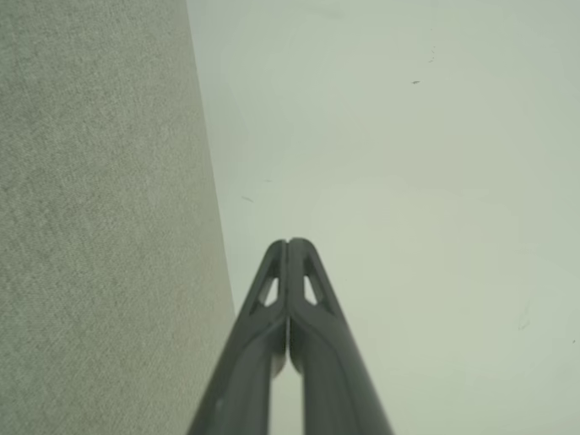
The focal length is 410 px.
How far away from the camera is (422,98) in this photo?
52.0 centimetres

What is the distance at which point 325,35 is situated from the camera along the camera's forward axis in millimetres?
507

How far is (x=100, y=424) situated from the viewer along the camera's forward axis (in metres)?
0.232

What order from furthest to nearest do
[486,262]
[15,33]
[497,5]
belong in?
[486,262], [497,5], [15,33]

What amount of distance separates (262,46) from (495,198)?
1.211 feet

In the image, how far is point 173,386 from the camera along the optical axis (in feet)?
1.085

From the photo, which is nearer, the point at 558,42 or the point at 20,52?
the point at 20,52

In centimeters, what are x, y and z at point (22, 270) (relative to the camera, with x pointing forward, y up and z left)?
(17.7, -2.4, 11.9)

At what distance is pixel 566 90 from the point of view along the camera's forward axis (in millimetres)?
500

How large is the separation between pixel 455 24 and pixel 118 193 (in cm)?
43.0

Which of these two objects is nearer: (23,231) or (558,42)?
(23,231)

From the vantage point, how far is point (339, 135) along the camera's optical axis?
1.783 feet

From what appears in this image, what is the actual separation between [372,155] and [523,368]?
1.446 ft

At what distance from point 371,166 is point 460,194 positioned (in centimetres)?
12.9

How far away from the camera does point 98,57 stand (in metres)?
0.244

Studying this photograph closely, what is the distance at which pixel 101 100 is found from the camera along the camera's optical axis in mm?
246

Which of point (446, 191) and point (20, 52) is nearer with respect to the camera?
point (20, 52)

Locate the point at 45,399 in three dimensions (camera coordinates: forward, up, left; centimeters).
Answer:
(18.7, -8.8, 11.8)

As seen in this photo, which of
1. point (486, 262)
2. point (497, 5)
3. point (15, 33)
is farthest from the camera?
point (486, 262)

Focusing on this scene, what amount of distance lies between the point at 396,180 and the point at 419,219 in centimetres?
6.7

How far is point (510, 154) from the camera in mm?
541

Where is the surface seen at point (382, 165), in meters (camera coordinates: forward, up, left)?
(0.554, 0.069, -0.126)

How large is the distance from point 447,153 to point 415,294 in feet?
0.708
